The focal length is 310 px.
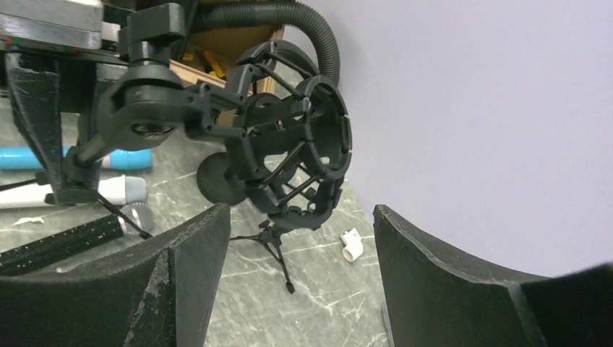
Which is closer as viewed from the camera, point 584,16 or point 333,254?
point 584,16

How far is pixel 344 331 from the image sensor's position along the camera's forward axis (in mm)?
624

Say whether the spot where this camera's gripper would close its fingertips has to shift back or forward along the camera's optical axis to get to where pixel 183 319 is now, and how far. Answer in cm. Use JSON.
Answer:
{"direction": "back", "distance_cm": 5.2}

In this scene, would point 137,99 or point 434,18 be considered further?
point 434,18

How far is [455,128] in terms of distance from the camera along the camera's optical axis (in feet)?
1.779

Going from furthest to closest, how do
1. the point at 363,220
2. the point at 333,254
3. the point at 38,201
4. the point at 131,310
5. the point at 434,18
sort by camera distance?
the point at 363,220 > the point at 333,254 > the point at 434,18 > the point at 38,201 > the point at 131,310

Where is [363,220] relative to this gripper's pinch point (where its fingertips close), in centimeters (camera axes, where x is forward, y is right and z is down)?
(60.2, 12.8, 9.8)

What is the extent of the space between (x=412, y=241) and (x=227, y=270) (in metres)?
0.523

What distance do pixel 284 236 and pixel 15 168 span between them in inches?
17.41

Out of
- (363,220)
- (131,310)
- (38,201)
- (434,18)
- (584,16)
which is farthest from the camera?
(363,220)

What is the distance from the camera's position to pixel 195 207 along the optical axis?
0.575 meters

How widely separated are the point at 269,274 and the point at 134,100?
1.805 ft

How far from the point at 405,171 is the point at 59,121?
1.884 feet

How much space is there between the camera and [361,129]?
28.00 inches

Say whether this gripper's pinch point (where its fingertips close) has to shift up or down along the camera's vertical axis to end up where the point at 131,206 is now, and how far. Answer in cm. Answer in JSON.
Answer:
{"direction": "down", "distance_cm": 3.5}

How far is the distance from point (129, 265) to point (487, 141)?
54.6 cm

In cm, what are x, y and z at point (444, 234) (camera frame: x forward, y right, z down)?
(62.0, 26.2, 12.4)

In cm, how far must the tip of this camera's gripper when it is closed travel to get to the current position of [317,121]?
5.1

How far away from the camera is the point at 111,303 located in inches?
2.48

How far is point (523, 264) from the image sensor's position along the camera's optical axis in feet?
1.680

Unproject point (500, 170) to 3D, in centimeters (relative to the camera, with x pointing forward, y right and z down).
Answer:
(50.2, 30.4, -0.3)

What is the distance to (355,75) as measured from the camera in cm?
68.2

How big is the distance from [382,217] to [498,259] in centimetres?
52.9

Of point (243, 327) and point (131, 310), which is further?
point (243, 327)

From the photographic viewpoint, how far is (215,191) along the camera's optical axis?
58.9 cm

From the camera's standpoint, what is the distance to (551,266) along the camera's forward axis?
47.9 cm

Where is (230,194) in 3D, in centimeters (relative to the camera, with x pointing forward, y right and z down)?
(60.1, -15.7, 4.2)
